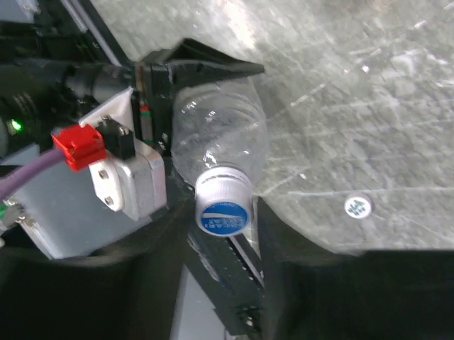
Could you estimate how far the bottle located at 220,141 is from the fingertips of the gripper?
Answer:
1.8in
